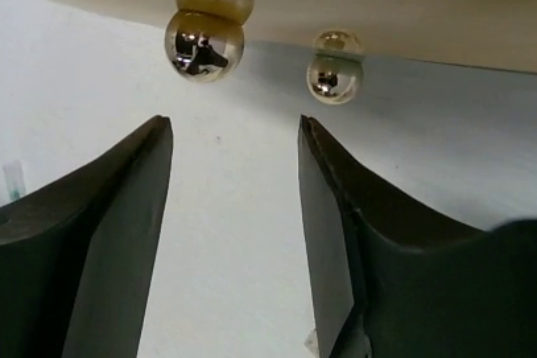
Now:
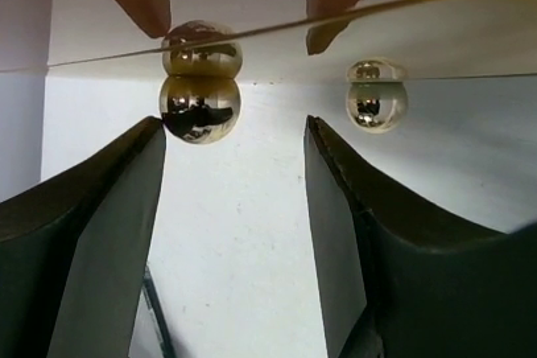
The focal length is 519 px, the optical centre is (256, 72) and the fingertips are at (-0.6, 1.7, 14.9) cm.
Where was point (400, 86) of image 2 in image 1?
[359, 65]
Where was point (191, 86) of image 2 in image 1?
[203, 25]
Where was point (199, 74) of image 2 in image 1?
[213, 13]
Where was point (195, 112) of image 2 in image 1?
[199, 51]
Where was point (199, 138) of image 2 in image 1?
[198, 74]
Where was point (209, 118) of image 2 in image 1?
[209, 59]
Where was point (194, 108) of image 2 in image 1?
[200, 48]
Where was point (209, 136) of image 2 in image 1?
[207, 75]
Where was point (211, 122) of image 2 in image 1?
[212, 63]
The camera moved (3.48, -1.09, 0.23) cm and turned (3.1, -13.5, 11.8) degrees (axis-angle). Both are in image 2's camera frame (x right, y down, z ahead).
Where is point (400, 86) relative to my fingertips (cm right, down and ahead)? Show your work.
Match in image 1: (359, 65)
Lens distortion: small
With the camera's turn undone = (359, 65) rotated by (-3.1, 13.5, -11.8) degrees = (493, 58)
Disparity in x = 493 − 400 = 93 px
Pixels from centre = 493 − 256 = 237 px
Depth = (focal length × move right − pixels from centre × move ahead) / disparity = (519 × 3.48 − 237 × 0.23) / 93 = (1806.12 − 54.51) / 93 = 1751.61 / 93 = 18.8 cm
Right of the camera = (x − centre x) × depth / focal length = (400 − 256) × 18.8 / 519 = 5.2 cm
Down from the camera = (y − centre y) × depth / focal length = (86 − 72) × 18.8 / 519 = 0.5 cm
From the fingertips = (right, down, depth) − fingertips = (5.2, 0.5, 18.8) − (-0.6, 1.7, 14.9) = (5.8, -1.2, 3.9) cm
Between the fingers? no
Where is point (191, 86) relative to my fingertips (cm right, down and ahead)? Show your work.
Match in image 1: (203, 25)
Lens distortion: small
With the camera's turn undone = (203, 25) rotated by (-3.1, 13.5, -11.8) degrees = (319, 52)
Disparity in x = 319 − 191 = 128 px
Pixels from centre = 319 − 256 = 63 px
Depth = (focal length × move right − pixels from centre × move ahead) / disparity = (519 × 3.48 − 63 × 0.23) / 128 = (1806.12 − 14.49) / 128 = 1791.63 / 128 = 14.0 cm
Right of the camera = (x − centre x) × depth / focal length = (191 − 256) × 14.0 / 519 = -1.8 cm
Down from the camera = (y − centre y) × depth / focal length = (86 − 72) × 14.0 / 519 = 0.4 cm
From the fingertips = (right, down, depth) − fingertips = (-1.8, 0.4, 14.0) − (-0.6, 1.7, 14.9) = (-1.2, -1.3, -0.9) cm
Between the fingers? maybe
